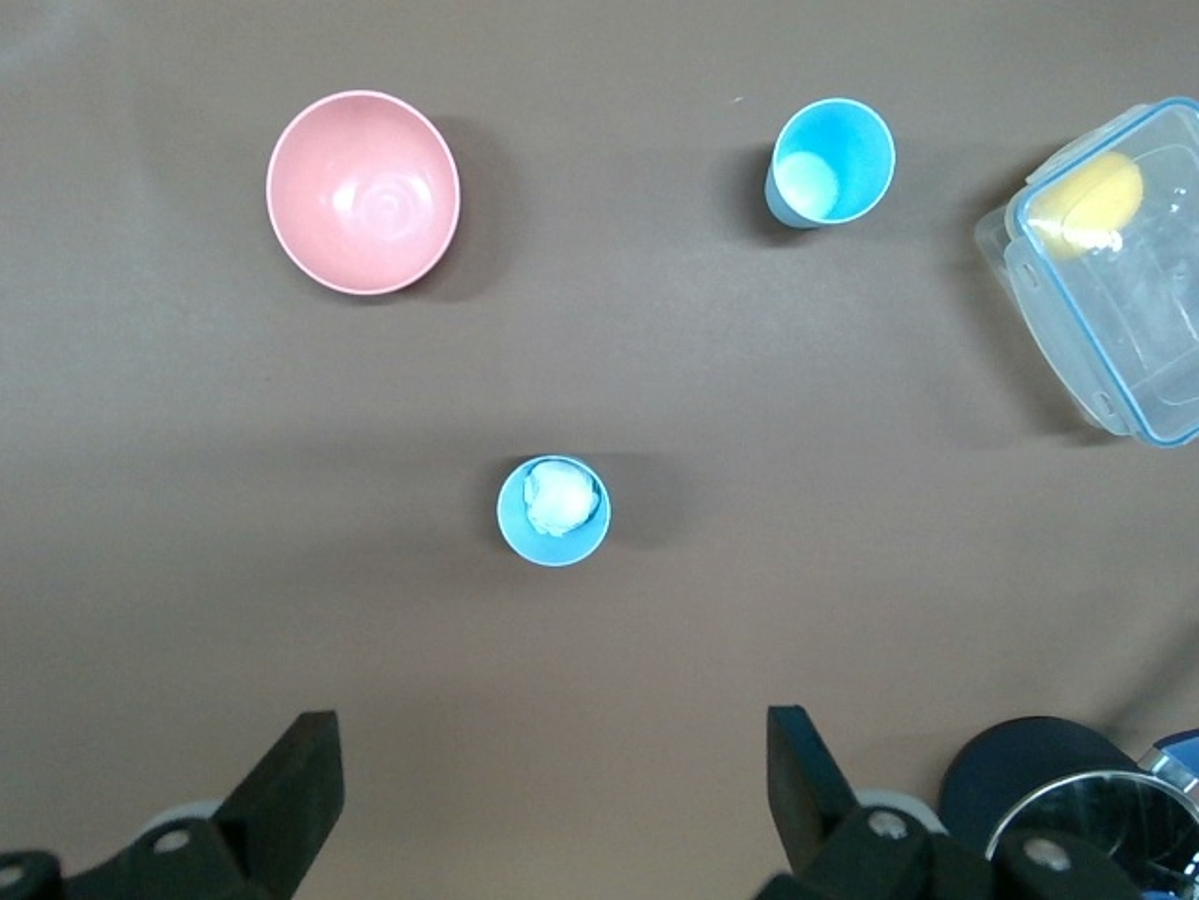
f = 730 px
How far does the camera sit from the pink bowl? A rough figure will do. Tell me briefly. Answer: Close to 53 centimetres.
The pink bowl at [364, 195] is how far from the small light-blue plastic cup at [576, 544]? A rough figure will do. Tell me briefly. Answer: That's roughly 30 centimetres.
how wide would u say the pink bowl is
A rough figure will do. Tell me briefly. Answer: 13 centimetres, roughly.
